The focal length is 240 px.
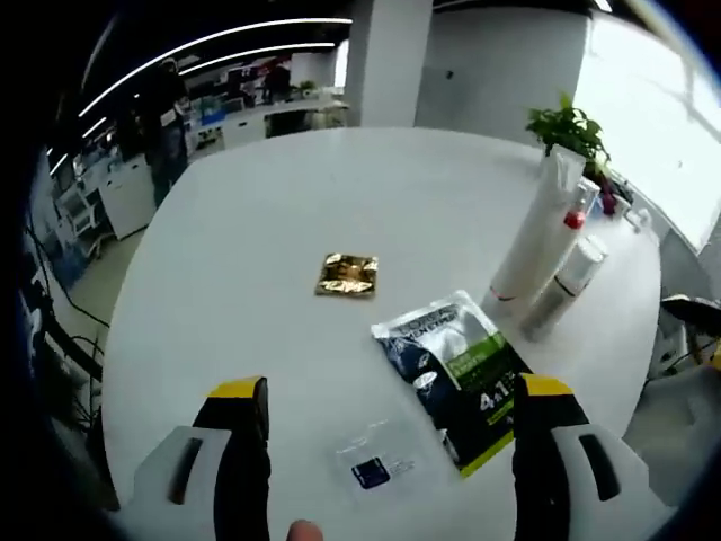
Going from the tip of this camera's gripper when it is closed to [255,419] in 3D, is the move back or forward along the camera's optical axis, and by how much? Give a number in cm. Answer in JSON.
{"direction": "back", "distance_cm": 5.7}

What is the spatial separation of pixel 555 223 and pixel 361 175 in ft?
1.32

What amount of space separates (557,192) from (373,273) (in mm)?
204

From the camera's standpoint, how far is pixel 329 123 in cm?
249.7

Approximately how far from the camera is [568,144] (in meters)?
0.55

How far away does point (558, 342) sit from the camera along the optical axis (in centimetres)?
22.1

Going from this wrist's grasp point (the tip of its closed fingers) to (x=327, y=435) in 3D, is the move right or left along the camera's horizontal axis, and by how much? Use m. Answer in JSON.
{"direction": "left", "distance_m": 0.040}

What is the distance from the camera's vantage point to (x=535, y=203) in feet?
0.49

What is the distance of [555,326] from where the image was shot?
237 mm

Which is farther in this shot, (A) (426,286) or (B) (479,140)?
(B) (479,140)

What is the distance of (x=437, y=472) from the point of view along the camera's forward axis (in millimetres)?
133

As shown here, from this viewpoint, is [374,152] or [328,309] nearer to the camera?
[328,309]

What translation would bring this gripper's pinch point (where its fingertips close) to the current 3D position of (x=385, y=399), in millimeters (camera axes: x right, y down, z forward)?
(5, 48, 52)

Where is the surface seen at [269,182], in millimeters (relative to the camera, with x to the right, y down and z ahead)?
(-238, -200, 432)

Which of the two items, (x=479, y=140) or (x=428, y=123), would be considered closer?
(x=479, y=140)

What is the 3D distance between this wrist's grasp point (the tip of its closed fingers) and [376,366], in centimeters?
7.7

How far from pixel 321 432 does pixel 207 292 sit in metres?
0.21

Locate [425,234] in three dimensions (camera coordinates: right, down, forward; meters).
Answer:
(0.060, -0.061, 0.334)

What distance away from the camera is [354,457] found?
0.14m

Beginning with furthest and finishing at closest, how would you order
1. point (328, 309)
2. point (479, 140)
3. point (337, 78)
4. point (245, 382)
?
point (337, 78) → point (479, 140) → point (328, 309) → point (245, 382)

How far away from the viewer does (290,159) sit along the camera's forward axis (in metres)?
0.54

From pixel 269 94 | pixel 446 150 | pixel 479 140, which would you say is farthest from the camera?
pixel 269 94

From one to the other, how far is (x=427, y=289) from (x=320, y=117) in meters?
3.08

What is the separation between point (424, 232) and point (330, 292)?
0.17 metres

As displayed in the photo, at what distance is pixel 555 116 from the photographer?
579 millimetres

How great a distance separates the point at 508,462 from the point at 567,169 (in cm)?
23.6

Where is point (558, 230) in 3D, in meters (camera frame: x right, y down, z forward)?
(0.152, -0.041, 0.164)
